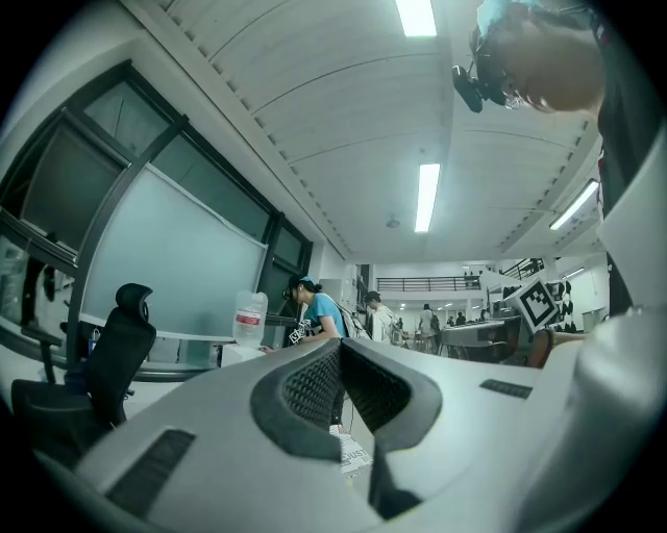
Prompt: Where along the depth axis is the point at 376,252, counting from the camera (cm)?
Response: 367.1

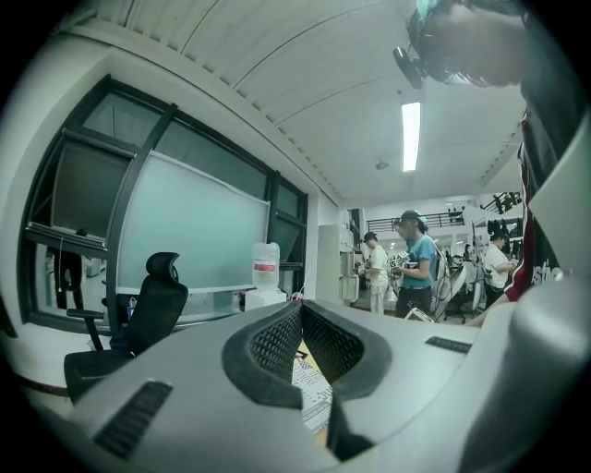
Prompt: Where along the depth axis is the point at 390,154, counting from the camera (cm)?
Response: 183.8

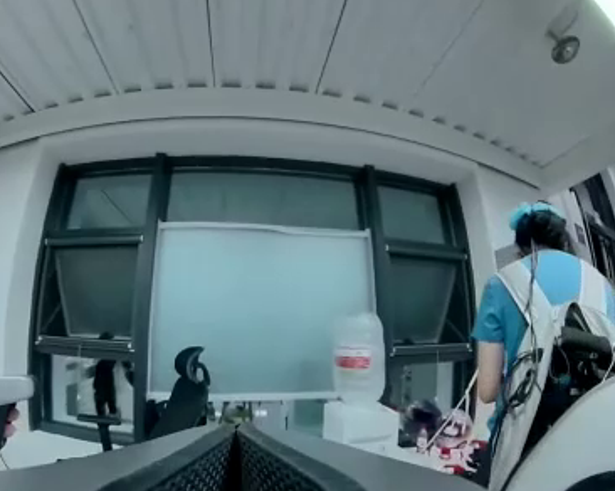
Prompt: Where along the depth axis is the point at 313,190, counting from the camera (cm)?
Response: 219.8

